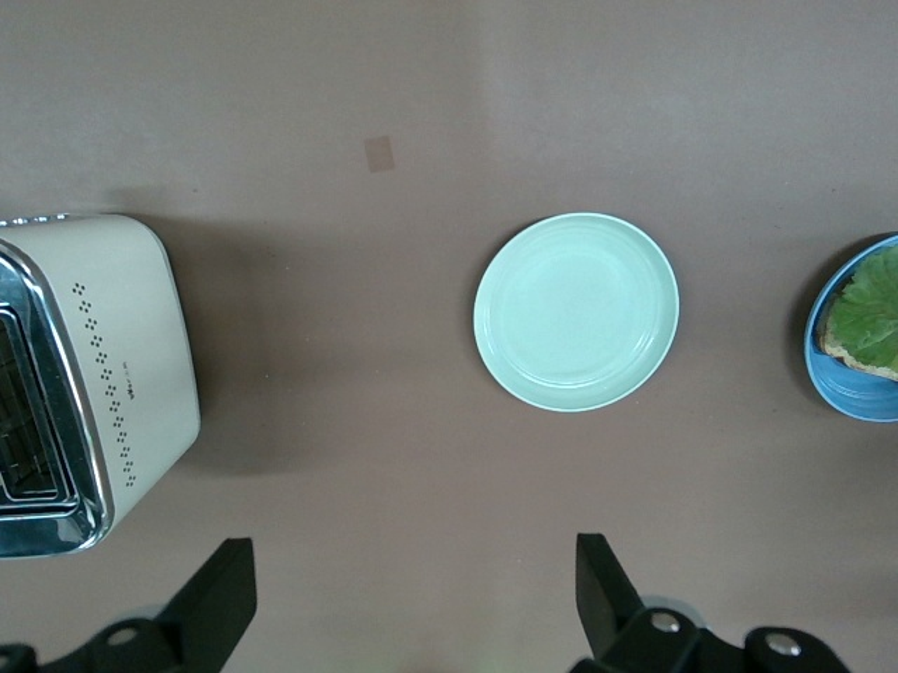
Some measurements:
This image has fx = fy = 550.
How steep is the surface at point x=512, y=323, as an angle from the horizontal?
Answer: ~4 degrees
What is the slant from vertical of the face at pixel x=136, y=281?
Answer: ~2 degrees
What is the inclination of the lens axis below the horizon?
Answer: ~73 degrees
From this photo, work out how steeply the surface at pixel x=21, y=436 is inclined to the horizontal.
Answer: ~16 degrees
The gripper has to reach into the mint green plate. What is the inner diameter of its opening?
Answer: ~18 cm
